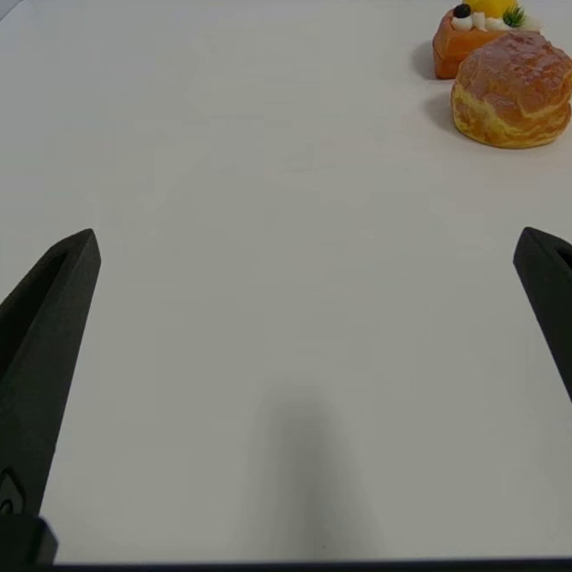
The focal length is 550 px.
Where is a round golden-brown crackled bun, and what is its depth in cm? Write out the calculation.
Position in the image: (514, 89)
Opposite edges: (504, 146), (522, 31)
Span in the image = sqrt((522 - 504)**2 + (146 - 31)**2) = 116 px
True span ~ 7.0 cm
Depth = focal length * true span / span in the image = 550 * 7.0 / 116 = 33.2 cm
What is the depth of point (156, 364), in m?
0.23
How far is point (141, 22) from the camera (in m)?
0.52
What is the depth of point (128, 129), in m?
0.37
